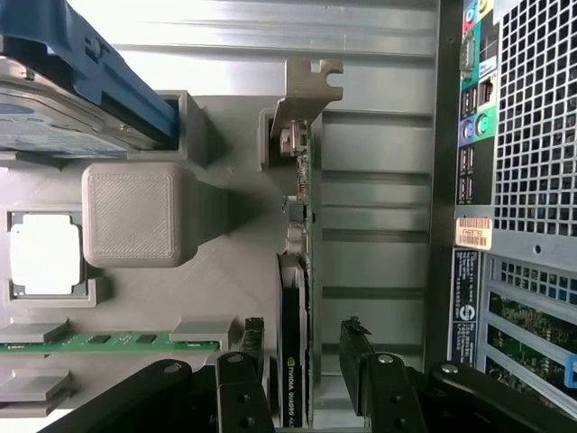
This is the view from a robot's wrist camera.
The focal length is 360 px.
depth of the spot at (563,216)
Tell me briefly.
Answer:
5.6 inches from the camera.
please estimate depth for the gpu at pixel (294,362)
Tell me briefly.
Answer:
Estimated at 6.4 inches.
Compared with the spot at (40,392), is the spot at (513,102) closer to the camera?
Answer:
yes
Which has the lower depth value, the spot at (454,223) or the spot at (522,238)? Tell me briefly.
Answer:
That's the spot at (522,238).
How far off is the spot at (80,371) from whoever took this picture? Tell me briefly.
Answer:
I'd estimate 9.3 inches.
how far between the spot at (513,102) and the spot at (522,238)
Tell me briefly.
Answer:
Somewhere around 2.7 inches.
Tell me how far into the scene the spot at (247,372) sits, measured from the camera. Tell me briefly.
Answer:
The depth is 3.8 inches.
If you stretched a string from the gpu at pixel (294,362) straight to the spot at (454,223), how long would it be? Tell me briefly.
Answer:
That's roughly 5.4 inches.
